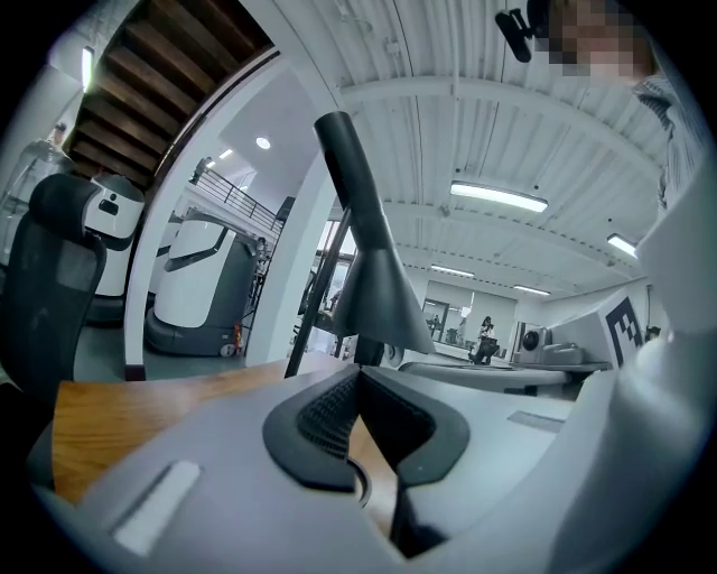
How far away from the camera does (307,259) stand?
4.189ft

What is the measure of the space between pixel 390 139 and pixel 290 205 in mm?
1413

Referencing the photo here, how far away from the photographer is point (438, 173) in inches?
73.23

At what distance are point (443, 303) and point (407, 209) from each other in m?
3.72

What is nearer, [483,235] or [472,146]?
[472,146]

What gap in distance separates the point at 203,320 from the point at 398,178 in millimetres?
2784

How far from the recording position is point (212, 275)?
3.260 feet

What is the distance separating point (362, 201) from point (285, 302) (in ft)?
3.73

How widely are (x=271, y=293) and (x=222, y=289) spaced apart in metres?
0.40

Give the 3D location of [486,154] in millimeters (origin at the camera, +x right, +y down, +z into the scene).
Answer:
(1409, -1446, 1317)

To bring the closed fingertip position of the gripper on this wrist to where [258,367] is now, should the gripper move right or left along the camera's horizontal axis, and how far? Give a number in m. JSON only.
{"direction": "left", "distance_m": 0.377}

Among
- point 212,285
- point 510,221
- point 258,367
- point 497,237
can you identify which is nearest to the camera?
point 258,367

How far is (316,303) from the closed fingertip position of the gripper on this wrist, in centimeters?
8.0

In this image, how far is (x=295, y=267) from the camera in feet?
3.83

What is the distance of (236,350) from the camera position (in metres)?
1.24

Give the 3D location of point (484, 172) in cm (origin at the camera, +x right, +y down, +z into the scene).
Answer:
(153.2, -138.1, 155.5)

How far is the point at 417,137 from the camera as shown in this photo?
1456mm

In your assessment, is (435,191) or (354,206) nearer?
(354,206)

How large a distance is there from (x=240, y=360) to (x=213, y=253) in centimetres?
89.0

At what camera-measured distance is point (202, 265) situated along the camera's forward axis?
36.24 inches

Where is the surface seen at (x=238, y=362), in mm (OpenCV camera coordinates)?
(-996, 641, 1149)

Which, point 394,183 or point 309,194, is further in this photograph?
point 394,183

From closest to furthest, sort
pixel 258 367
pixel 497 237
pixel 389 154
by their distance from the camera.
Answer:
pixel 258 367 → pixel 389 154 → pixel 497 237

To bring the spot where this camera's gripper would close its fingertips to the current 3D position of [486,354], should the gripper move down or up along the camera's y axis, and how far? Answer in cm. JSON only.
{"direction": "down", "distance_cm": 173.6}

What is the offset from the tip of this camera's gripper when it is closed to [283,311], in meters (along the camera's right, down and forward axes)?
(-0.547, 0.135, 1.040)

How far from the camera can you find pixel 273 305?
3.716 ft

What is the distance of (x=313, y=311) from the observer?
0.528 feet
